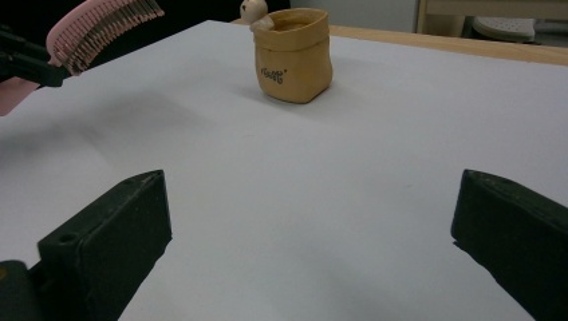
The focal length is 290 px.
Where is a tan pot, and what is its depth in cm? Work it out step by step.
Pixel: (292, 62)
Opposite edges: (257, 57), (329, 54)
Size in pixels = sqrt((329 - 257)^2 + (57 - 54)^2) = 72 px
True size: about 7.4 cm
Distance = focal length * true size / size in pixels = 290 * 7.4 / 72 = 29.8 cm
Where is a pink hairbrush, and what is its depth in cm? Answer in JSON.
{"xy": [101, 19], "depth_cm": 27.8}
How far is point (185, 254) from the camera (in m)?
0.191
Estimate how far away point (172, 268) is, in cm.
18.5
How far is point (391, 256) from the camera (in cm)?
16.6
